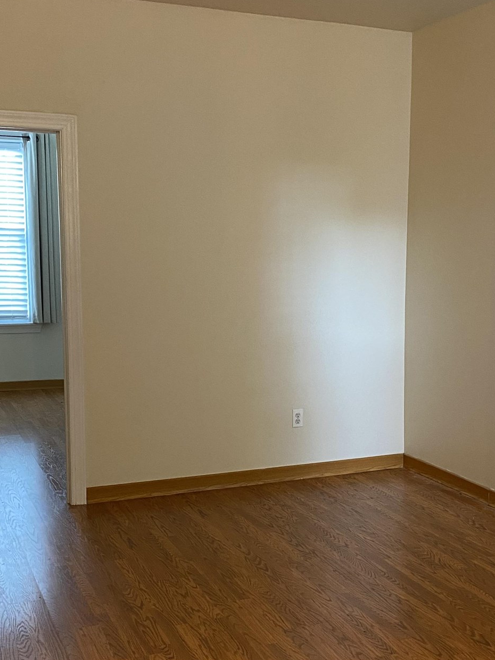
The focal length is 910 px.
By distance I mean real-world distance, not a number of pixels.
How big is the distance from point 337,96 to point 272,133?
484 millimetres

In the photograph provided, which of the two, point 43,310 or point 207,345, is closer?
point 207,345

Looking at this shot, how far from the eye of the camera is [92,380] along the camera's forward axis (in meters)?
5.11

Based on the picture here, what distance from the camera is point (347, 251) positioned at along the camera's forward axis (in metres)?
5.62

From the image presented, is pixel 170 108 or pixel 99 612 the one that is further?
pixel 170 108

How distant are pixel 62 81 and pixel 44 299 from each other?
4.51m

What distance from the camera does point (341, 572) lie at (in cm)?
398

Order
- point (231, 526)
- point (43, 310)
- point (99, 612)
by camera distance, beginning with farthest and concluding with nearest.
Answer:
1. point (43, 310)
2. point (231, 526)
3. point (99, 612)

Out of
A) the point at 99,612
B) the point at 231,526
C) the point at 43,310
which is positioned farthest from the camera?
the point at 43,310

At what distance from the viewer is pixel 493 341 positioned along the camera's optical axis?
494cm

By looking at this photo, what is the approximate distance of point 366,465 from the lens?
5.79 meters

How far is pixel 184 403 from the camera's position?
5.32m

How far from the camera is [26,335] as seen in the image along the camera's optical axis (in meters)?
9.21

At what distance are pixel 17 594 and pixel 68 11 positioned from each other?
2.96 metres

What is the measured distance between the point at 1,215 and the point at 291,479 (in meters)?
4.85

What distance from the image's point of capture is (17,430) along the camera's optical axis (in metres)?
7.32

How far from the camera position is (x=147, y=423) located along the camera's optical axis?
207 inches

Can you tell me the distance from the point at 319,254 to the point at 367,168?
2.03ft

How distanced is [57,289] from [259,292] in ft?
13.9

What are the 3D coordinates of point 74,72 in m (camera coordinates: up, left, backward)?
(1.35, 0.90, -4.96)

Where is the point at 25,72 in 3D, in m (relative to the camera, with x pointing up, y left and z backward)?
(1.32, 1.13, -4.88)

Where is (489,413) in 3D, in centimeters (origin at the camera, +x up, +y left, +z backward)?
(-46, -134, -498)

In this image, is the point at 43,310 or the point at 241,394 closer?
the point at 241,394
